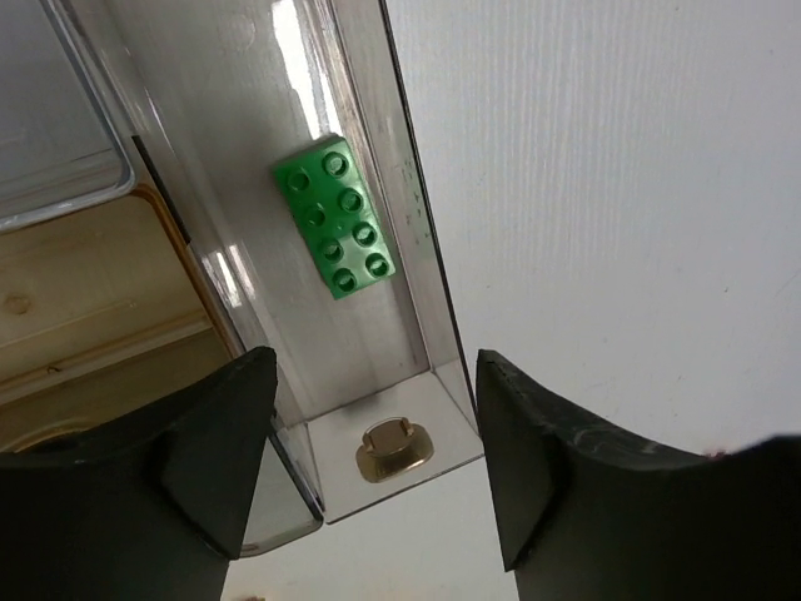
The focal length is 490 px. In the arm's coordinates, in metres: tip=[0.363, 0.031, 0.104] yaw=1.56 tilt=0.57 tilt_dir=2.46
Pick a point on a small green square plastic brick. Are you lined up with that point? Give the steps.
Small green square plastic brick: pixel (321, 182)
Going straight down, the gripper lands at: (315, 271)
Error right in the image ≈ 0.005 m
Error up in the image ≈ 0.038 m
Image right, in the arm's axes = (cos(yaw), sin(yaw)) = (cos(1.56), sin(1.56)) = (0.011, 1.000)
Image up, in the arm's axes = (-sin(yaw), cos(yaw)) = (-1.000, 0.011)
Move = error right * image right + error up * image up = 0.005 * (0.011, 1.000) + 0.038 * (-1.000, 0.011) = (-0.038, 0.005) m
Target = tip + move = (0.363, 0.031) + (-0.038, 0.005) = (0.325, 0.036) m
Length of the move = sqrt((-0.038)^2 + 0.005^2) = 0.038 m
Lined up (within 0.02 m)? 0.038 >= 0.02, so no
